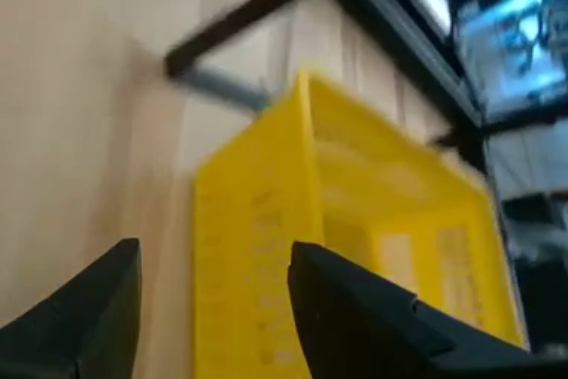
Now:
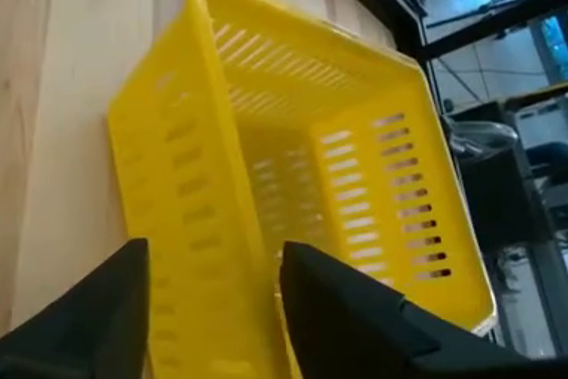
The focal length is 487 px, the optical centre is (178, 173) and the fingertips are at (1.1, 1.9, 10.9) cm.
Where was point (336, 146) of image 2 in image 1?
[396, 246]
